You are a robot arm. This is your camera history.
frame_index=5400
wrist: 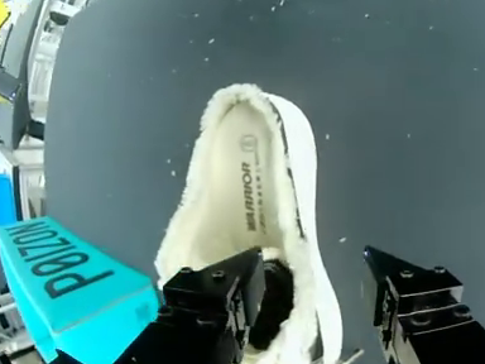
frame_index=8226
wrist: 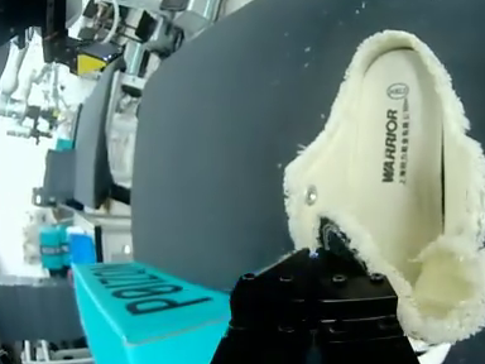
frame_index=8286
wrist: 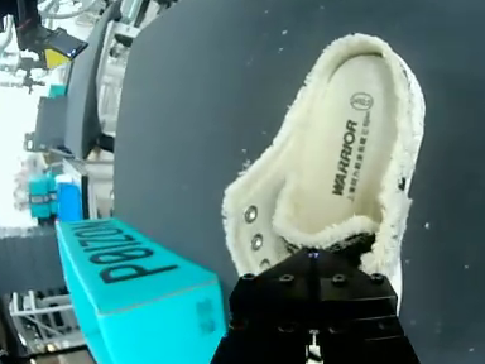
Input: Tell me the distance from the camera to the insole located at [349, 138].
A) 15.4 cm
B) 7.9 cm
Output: A) 15.4 cm
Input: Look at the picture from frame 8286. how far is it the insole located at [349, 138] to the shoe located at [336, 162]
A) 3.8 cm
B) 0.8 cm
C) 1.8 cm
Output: C) 1.8 cm
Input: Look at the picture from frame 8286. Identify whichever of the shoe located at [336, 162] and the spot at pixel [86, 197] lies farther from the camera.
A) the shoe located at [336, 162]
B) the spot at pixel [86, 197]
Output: B) the spot at pixel [86, 197]
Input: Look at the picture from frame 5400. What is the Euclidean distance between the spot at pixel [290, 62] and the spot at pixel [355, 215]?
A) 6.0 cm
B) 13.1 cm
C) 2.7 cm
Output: B) 13.1 cm
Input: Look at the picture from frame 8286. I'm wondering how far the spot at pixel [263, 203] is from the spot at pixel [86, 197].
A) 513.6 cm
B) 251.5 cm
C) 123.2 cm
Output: C) 123.2 cm
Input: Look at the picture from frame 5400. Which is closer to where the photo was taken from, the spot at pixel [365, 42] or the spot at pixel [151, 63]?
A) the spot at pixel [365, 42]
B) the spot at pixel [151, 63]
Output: A) the spot at pixel [365, 42]
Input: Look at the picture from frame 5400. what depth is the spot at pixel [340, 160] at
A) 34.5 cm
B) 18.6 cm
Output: B) 18.6 cm
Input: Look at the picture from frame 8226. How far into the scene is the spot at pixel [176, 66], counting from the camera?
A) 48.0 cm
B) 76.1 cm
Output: A) 48.0 cm
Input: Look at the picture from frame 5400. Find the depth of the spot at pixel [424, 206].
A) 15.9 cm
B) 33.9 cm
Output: A) 15.9 cm
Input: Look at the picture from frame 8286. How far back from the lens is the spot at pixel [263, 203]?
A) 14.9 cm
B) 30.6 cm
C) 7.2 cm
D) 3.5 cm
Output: A) 14.9 cm
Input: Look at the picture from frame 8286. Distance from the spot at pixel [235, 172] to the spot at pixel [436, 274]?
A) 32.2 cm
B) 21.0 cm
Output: B) 21.0 cm
